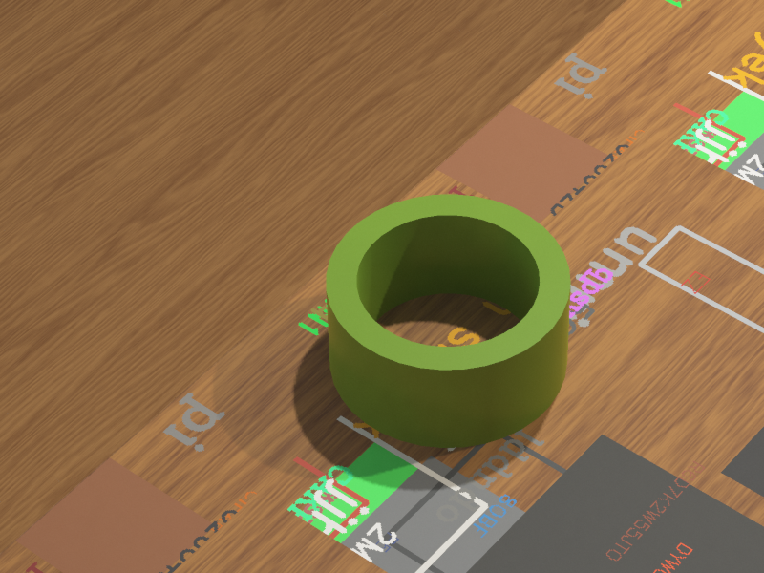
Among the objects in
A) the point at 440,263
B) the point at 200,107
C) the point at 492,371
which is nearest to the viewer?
the point at 492,371

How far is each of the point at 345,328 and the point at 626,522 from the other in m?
0.139

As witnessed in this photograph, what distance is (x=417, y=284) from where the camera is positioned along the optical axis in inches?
47.05

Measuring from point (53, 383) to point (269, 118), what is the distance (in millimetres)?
372

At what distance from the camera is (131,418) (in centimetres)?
231.3

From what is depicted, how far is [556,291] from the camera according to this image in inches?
44.71

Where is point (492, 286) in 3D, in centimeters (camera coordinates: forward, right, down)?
(119.2, 4.8, 0.0)

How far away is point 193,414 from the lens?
45.54 inches

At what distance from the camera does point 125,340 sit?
93.53 inches

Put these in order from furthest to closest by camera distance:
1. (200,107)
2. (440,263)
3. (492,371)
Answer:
(200,107)
(440,263)
(492,371)

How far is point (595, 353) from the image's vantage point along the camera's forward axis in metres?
1.176

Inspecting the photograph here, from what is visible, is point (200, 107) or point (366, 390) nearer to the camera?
point (366, 390)

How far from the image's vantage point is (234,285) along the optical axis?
95.24 inches

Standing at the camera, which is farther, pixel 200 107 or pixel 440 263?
pixel 200 107

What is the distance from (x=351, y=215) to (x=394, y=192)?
48 mm

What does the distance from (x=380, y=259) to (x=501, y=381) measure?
8.7cm

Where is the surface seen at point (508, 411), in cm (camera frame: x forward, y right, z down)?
(113.4, 5.2, 5.1)

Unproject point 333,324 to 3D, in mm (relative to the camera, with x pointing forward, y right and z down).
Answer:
(1136, -20, 16)

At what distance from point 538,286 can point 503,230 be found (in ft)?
0.097

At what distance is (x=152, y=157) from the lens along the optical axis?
253.5 cm

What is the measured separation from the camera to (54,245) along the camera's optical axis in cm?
245.7

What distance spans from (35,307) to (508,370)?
1338mm
